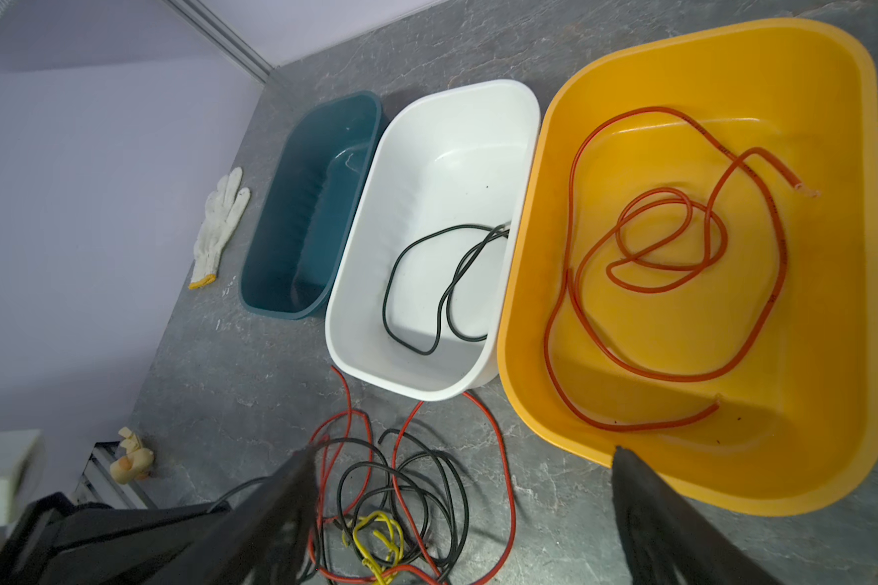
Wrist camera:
Q1. Does the white tub @ (449, 173) appear on the left or right relative to the tool tip?
A1. left

Q2. Estimate how far from the lens the yellow-orange plastic tub @ (774, 82) is. Answer in centimeters.
A2. 20.6 centimetres

Q3. Which side of the fingers is the yellow-orange plastic tub @ (774, 82) on, and how far over in centimeters?
A3. right 19.5 centimetres

Q4. Is the white tub @ (449, 173) still farther away than 42 centimetres along the line the tool tip is pointing? Yes or no?
A4. no

